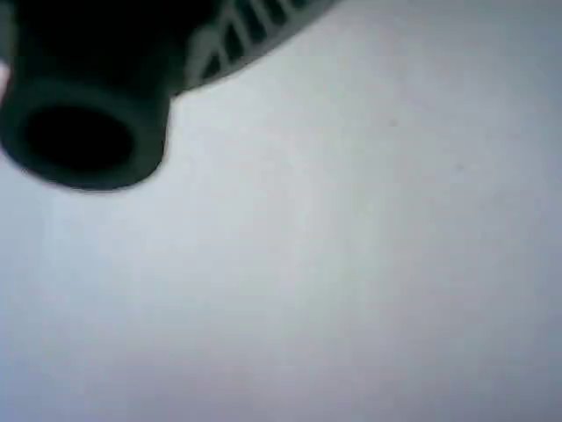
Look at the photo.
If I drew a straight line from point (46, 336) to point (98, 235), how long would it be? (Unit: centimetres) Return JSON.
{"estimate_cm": 7.5}
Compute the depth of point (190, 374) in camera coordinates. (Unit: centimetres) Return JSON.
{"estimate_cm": 24.4}
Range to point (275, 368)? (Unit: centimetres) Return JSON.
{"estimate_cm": 24.1}
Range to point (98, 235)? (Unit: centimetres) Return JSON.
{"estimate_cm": 22.3}
